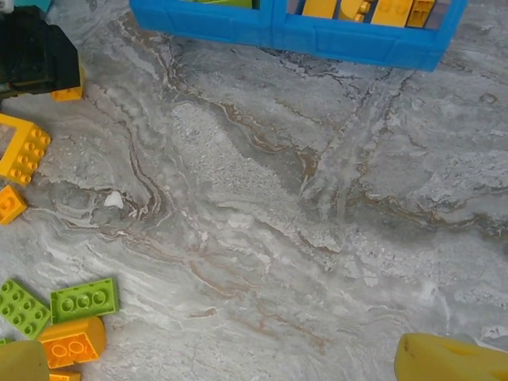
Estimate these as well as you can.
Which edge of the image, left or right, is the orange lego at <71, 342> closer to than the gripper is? left
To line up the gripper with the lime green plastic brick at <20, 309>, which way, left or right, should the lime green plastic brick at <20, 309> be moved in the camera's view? right
